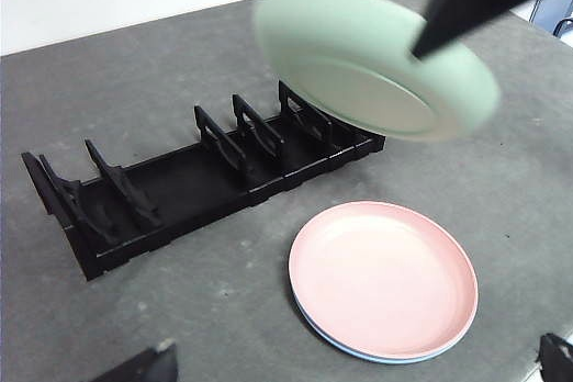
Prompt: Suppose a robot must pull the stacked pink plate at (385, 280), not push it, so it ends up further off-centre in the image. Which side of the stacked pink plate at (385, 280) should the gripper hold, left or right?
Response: right

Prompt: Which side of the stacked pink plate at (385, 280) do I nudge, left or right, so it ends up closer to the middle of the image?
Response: right

